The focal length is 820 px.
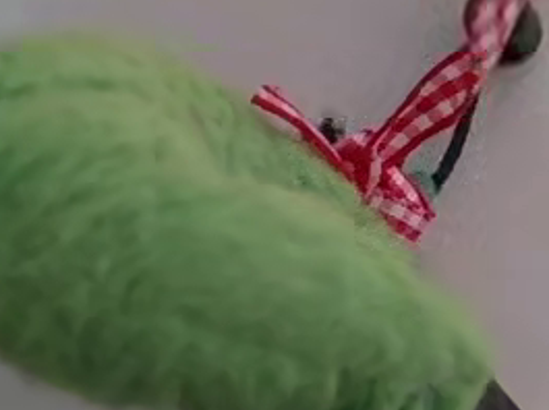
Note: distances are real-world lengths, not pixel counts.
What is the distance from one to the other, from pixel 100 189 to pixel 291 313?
0.016 metres

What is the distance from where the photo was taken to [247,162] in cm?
7.5

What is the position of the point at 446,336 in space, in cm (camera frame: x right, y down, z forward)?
(1.3, 1.0, 6.3)

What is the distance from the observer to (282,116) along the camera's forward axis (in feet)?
0.306

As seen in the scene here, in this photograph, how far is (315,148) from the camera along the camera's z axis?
0.304 ft

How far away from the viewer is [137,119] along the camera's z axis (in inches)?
2.58

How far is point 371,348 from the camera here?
6.1 centimetres

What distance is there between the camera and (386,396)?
62 mm

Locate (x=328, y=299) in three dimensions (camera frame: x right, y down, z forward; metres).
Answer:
(0.004, 0.007, 0.060)

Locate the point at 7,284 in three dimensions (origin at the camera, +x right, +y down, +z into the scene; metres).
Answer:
(-0.019, 0.006, 0.058)

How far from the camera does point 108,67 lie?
68 millimetres

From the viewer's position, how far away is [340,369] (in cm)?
6.0

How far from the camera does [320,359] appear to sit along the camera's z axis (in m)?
0.059
